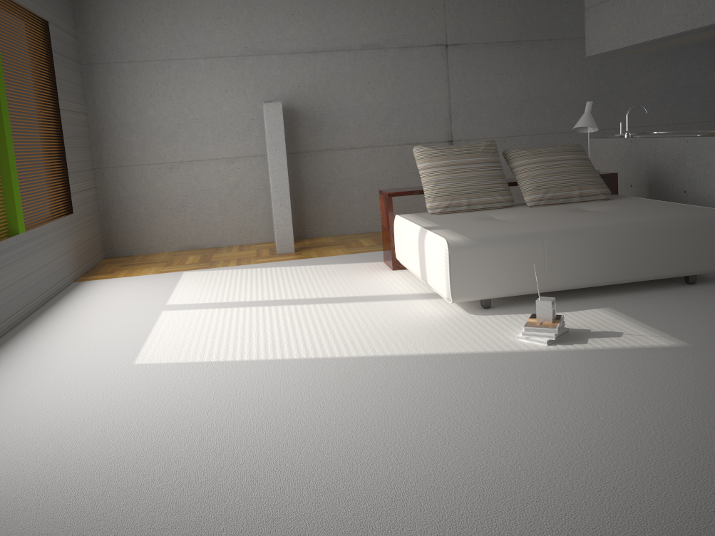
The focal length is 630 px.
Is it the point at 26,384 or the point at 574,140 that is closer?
the point at 26,384

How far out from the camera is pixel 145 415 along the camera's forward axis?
306 centimetres

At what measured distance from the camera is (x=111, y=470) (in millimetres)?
2570

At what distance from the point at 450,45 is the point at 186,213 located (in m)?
3.94

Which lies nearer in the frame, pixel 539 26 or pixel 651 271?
pixel 651 271

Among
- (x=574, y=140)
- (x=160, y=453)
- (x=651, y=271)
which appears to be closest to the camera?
(x=160, y=453)

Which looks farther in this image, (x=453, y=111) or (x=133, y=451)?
(x=453, y=111)

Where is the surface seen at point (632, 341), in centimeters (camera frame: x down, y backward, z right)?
(40, -356, 153)

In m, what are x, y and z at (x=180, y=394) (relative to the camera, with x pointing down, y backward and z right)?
(0.64, -3.28, -0.90)

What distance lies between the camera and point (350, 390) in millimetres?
3168

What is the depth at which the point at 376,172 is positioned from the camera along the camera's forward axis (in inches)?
315

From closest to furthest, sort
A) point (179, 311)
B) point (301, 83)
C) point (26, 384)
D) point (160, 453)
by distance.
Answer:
1. point (160, 453)
2. point (26, 384)
3. point (179, 311)
4. point (301, 83)

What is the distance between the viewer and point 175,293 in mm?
5533

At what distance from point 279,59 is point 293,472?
612cm

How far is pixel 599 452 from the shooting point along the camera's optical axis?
2.43m

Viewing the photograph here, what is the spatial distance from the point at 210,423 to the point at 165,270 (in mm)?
3977

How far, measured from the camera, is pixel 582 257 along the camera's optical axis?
4.33 metres

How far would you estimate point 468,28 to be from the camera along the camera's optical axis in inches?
309

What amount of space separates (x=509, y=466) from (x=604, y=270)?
240cm

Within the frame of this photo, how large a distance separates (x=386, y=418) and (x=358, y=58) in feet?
19.2

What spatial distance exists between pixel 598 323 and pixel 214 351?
2.36 metres

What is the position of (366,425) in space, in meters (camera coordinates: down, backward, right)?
(0.68, -2.79, 0.04)

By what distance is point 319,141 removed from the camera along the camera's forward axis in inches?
308
